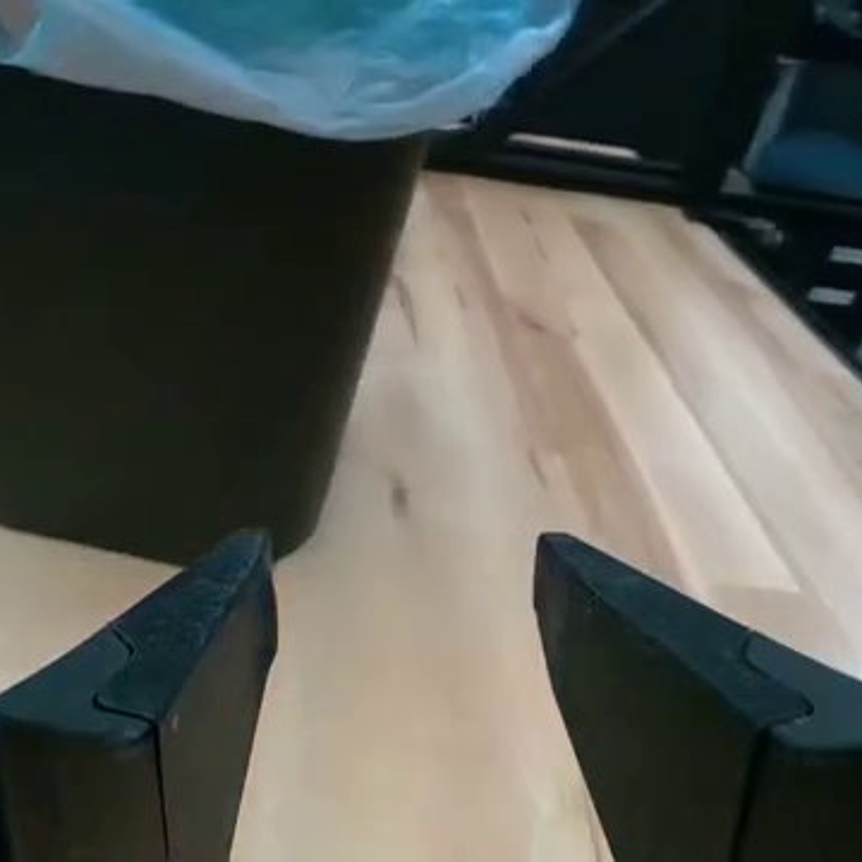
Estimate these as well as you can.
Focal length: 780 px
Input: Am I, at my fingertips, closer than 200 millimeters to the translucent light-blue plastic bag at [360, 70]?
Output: yes
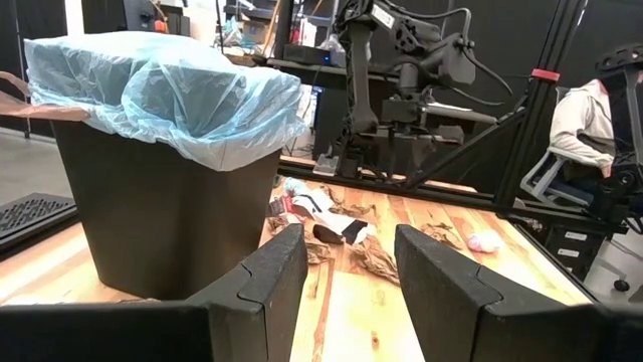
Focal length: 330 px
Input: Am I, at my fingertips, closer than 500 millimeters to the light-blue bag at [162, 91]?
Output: yes
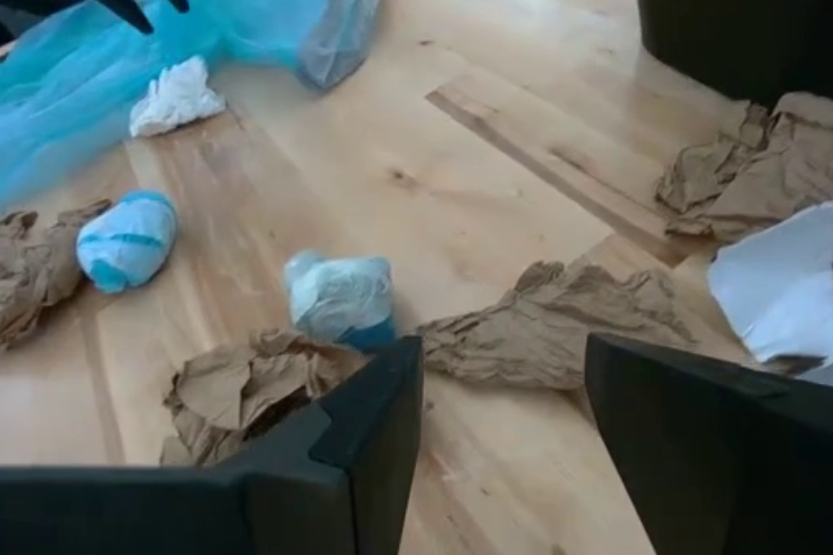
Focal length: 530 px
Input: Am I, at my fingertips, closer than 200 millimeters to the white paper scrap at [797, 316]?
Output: yes
